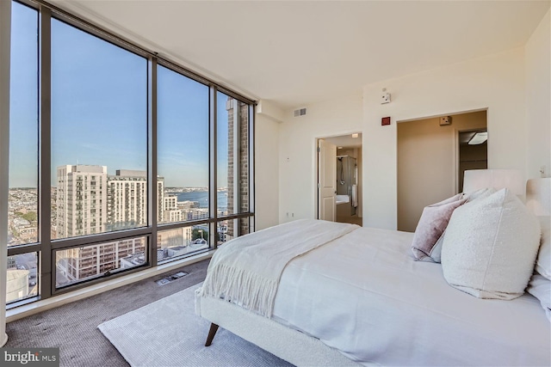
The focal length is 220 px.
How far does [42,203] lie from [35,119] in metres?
0.76

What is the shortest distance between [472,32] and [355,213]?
602 centimetres

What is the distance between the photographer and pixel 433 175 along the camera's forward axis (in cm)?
402

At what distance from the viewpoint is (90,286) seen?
2279 mm

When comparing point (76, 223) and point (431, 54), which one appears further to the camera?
point (431, 54)

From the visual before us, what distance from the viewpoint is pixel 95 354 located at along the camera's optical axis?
1.44 m

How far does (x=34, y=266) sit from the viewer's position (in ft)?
6.58

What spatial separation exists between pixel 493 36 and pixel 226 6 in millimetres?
2886

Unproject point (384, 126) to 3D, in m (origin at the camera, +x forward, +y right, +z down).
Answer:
(3.55, 1.74, -0.91)

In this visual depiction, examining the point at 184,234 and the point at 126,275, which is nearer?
the point at 126,275

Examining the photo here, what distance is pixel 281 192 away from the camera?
4.97 metres

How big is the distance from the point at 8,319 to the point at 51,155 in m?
1.38

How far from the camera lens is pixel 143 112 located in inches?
110

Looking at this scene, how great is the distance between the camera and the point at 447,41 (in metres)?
2.55

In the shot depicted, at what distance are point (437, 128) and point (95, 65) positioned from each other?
16.8ft

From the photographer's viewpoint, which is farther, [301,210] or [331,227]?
[301,210]

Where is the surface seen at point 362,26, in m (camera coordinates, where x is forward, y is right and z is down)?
(2.29, 0.89, -1.62)

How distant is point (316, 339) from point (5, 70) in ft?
8.62

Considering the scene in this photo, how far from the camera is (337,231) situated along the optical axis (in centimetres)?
204

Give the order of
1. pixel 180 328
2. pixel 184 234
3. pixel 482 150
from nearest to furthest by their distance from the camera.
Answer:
pixel 180 328
pixel 184 234
pixel 482 150

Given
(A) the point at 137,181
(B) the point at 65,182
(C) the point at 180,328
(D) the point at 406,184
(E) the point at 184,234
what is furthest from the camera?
(D) the point at 406,184

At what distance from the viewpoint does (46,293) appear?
2023 millimetres

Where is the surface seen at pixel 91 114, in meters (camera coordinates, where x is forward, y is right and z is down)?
(2.37, -1.96, -0.74)
